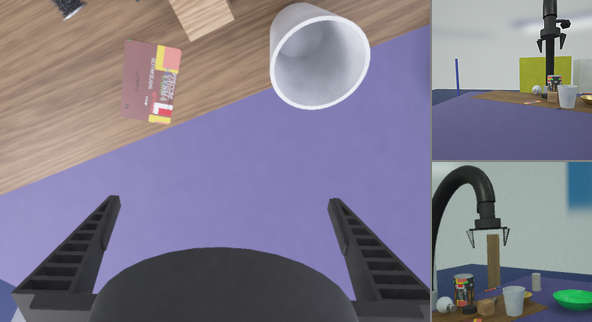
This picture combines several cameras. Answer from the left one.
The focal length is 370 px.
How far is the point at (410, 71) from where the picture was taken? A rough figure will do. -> Roughly 368 millimetres.
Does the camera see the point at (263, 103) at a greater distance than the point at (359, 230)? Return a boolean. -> True
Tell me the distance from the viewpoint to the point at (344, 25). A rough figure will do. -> Roughly 279 millimetres.
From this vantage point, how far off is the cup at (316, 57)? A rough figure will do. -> Roughly 339 millimetres.
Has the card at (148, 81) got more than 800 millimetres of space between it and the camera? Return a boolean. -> False
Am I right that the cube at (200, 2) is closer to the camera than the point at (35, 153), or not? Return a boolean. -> True
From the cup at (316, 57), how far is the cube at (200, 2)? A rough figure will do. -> Roughly 121 millimetres.
